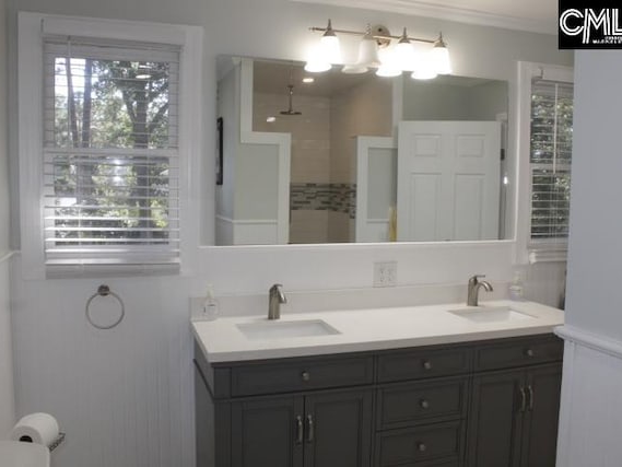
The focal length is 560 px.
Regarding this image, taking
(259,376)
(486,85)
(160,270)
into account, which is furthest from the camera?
(486,85)

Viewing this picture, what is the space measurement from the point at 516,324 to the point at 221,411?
57.5 inches

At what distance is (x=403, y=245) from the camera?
9.90 ft

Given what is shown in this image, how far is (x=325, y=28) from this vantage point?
2787mm

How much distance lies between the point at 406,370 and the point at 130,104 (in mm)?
1695

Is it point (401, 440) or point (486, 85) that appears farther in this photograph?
point (486, 85)

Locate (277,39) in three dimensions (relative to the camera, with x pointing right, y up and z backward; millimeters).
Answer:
(-166, 948, -2734)

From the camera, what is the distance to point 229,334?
2.39 m

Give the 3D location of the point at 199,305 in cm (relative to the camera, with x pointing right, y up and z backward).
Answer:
(-53, -34, -264)

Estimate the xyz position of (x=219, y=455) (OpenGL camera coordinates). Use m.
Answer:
(-0.35, -0.85, -2.14)

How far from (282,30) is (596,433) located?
7.15 ft

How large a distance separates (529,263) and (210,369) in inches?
81.6

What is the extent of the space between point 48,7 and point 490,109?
2.31 metres

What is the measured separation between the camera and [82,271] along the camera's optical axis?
247 cm

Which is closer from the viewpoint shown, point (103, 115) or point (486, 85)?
point (103, 115)

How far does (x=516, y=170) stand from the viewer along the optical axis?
3249 millimetres

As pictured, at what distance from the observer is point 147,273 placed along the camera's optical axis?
101 inches

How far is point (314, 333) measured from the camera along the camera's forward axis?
267 centimetres

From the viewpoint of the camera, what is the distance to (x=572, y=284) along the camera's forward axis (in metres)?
1.43

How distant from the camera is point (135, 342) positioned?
8.50 feet

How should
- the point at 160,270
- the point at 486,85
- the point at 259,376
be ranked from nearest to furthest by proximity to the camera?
the point at 259,376 → the point at 160,270 → the point at 486,85

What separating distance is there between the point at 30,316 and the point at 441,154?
7.26 ft
